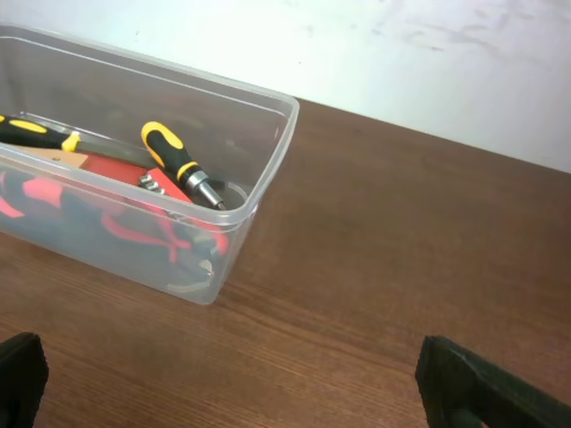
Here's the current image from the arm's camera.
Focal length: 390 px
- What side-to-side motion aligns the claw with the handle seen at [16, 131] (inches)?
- 8.3 in to the left.
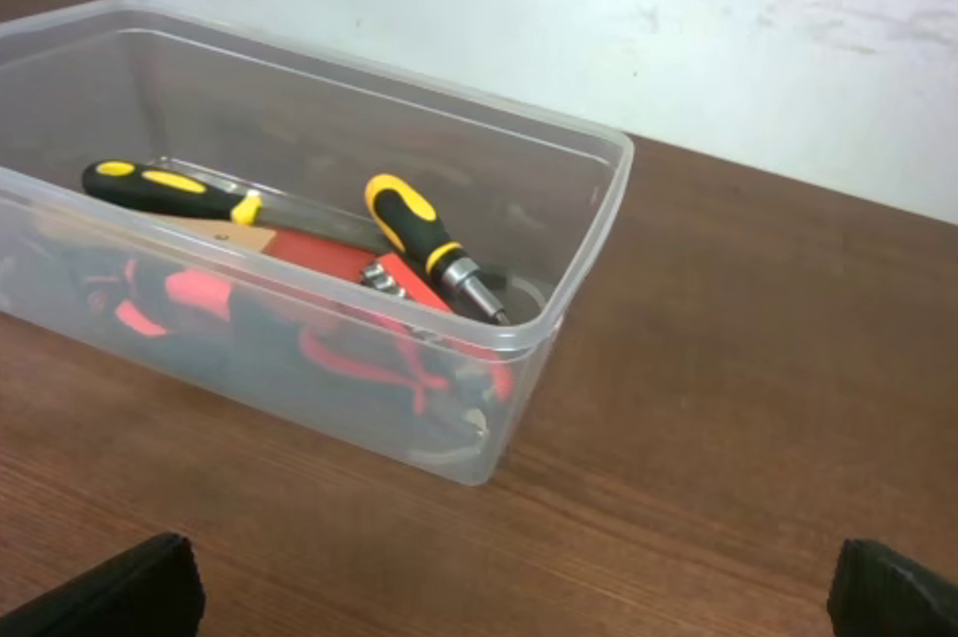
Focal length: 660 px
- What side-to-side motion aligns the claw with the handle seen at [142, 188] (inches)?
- 8.5 in to the left.
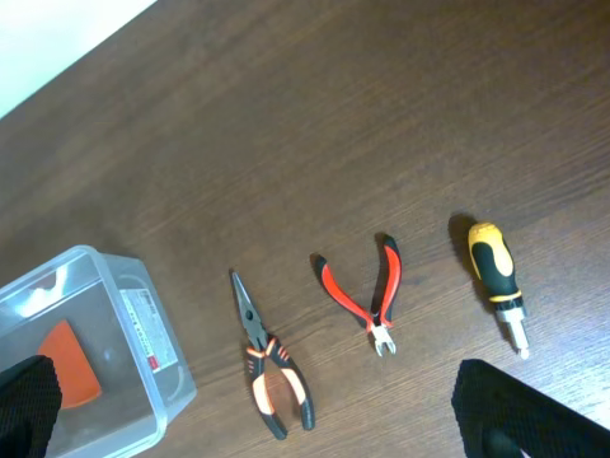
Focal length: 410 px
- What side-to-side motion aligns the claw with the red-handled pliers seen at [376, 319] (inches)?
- 4.4 in to the right.
